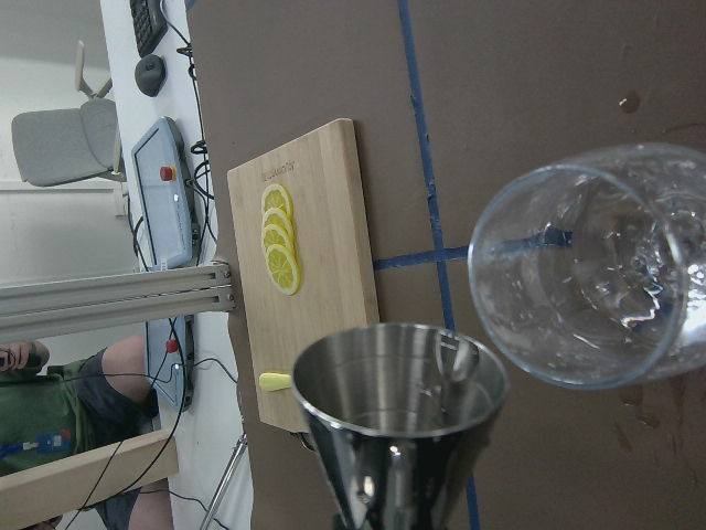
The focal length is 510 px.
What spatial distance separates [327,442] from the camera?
164 millimetres

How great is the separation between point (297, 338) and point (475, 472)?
0.243 metres

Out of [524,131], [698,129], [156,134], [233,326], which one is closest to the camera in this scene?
[698,129]

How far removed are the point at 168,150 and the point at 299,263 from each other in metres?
0.613

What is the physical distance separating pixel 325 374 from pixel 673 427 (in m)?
0.238

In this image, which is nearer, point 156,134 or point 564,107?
point 564,107

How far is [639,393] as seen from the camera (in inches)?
12.59

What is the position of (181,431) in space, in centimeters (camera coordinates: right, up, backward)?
(-41.4, -39.3, -123.5)

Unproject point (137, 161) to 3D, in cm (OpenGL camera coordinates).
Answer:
(-49.8, 24.4, -118.0)

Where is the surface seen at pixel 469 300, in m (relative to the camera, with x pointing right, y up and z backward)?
(0.093, -0.027, -0.414)

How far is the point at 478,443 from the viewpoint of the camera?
0.161m

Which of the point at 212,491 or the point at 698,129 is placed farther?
the point at 212,491

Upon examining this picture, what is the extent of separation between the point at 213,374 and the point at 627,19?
0.950m

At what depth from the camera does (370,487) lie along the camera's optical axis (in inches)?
6.26

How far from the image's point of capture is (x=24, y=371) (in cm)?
154.2

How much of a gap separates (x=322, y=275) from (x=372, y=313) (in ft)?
0.245

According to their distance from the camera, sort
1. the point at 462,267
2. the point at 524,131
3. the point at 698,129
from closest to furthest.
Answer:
the point at 698,129 → the point at 524,131 → the point at 462,267

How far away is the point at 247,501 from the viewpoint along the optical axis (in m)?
0.996

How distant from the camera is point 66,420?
1.481m

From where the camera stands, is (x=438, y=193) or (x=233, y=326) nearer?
(x=438, y=193)

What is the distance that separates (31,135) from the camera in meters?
1.919

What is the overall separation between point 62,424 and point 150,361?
1.535 feet

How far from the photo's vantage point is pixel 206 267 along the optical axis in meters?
0.692
